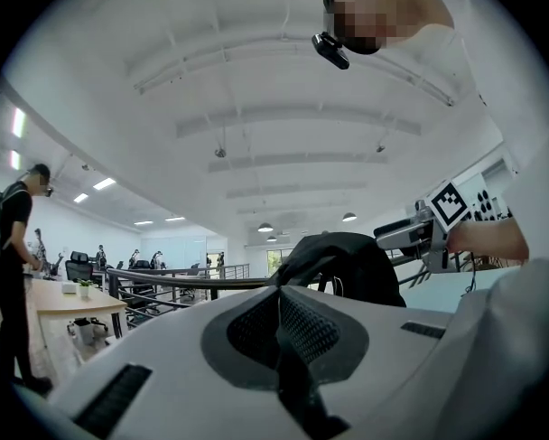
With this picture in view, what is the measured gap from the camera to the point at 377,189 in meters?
4.700

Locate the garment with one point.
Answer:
(357, 266)

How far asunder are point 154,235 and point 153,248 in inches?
24.62

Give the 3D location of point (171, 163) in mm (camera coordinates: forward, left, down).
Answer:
(2211, 2036, -1124)

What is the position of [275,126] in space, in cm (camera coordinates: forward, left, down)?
(243.4, -2.2, -189.4)

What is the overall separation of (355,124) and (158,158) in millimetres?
3751

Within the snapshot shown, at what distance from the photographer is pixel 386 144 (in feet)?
8.776

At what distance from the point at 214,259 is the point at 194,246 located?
1002 millimetres

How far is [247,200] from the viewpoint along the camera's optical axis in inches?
201.22

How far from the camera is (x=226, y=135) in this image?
2.506 metres

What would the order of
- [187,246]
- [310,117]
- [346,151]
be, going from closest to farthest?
1. [310,117]
2. [346,151]
3. [187,246]

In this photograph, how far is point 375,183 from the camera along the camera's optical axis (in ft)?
14.474

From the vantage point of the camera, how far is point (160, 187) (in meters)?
1.974

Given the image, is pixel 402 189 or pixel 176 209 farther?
pixel 402 189

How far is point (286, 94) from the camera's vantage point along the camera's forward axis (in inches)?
69.25

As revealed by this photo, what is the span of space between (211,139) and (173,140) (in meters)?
0.791

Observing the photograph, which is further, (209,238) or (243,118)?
(209,238)

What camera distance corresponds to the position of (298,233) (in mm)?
7136
